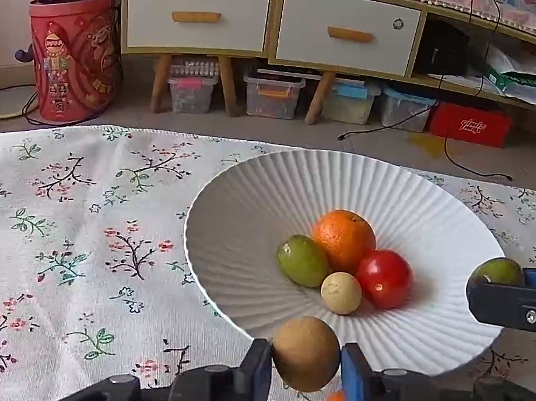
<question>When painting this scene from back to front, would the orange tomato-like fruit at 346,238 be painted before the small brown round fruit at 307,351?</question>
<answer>yes</answer>
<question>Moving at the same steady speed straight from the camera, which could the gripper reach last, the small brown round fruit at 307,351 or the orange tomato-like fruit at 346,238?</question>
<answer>the orange tomato-like fruit</answer>
